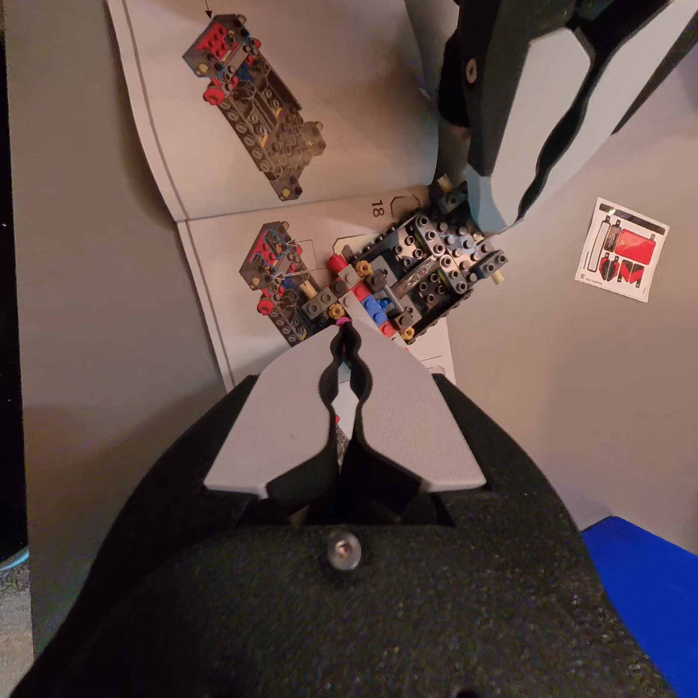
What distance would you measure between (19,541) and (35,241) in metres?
0.15

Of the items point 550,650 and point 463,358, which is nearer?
point 550,650

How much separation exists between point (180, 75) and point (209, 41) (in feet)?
0.07

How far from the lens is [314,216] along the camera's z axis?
0.481 ft

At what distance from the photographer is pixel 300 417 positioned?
80 millimetres

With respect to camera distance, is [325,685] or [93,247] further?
[93,247]

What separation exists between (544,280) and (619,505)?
19.6 centimetres

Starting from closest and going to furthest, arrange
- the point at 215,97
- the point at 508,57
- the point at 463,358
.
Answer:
the point at 508,57 → the point at 215,97 → the point at 463,358

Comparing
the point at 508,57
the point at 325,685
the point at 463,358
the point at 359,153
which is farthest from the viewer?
the point at 463,358

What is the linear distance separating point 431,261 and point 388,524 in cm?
15.0

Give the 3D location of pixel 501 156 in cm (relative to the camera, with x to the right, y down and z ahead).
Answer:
(5.9, -7.4, 11.3)

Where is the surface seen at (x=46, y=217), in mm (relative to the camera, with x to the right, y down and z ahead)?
(-128, -56, 124)

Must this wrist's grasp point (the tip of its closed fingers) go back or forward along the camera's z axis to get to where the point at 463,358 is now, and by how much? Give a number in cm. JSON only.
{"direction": "forward", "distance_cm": 3.7}

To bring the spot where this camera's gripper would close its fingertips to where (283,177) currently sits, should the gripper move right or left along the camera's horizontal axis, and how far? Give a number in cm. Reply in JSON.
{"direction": "left", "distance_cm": 2.8}

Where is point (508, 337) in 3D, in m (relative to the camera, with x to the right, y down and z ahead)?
(0.102, -0.007, 0.187)

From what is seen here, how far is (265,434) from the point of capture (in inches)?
2.96

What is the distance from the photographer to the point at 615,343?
207 mm

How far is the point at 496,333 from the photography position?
0.18 m

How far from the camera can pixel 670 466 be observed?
23.9 cm

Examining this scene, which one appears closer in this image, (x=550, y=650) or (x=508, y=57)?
(x=550, y=650)

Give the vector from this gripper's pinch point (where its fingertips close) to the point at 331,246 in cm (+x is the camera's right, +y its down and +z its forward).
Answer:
(-0.8, -4.3, 0.7)

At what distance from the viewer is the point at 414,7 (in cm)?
14.6

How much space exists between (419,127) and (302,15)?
7.1cm

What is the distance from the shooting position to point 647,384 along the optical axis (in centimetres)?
22.0

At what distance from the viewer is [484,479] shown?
0.07 metres

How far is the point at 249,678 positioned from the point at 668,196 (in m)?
0.32

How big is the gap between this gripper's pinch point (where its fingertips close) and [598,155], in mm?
196
